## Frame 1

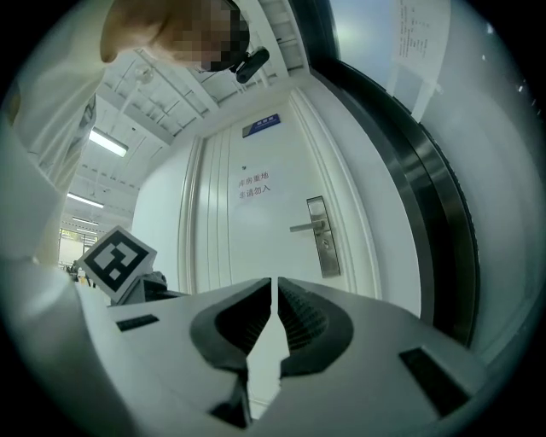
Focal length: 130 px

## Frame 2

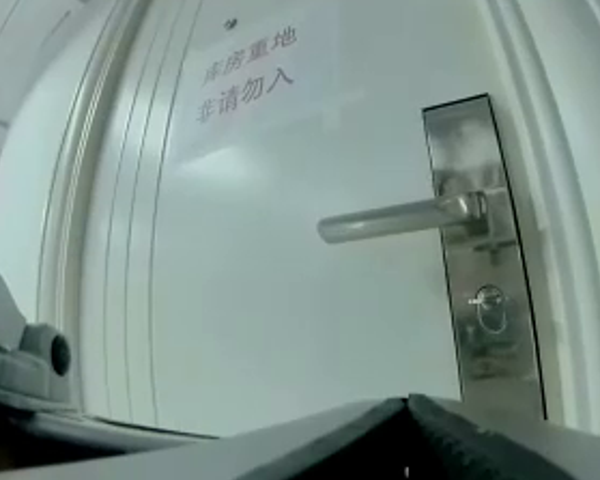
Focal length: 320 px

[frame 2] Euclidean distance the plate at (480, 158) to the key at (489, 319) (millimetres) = 143
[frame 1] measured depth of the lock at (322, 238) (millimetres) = 485
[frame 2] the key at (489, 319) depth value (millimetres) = 220
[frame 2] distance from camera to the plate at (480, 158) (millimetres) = 250
